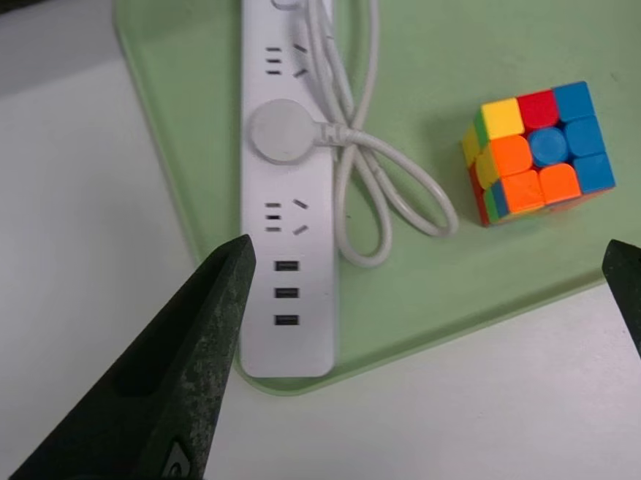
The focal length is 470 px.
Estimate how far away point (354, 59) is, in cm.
28.4
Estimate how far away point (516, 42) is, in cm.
28.8
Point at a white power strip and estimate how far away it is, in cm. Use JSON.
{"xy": [287, 190], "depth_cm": 24.7}
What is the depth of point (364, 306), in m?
0.276
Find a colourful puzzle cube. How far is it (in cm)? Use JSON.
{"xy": [540, 152], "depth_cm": 22.7}
